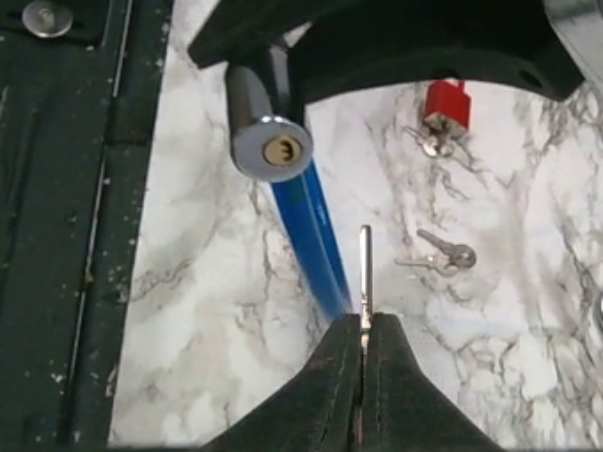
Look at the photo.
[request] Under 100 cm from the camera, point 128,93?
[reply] Yes.
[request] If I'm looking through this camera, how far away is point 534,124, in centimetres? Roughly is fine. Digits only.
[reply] 53
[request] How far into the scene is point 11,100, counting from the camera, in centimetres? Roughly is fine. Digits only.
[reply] 46
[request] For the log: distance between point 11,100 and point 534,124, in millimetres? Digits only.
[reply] 369
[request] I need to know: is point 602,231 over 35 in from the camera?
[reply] No.
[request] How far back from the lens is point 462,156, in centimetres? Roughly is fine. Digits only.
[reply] 51
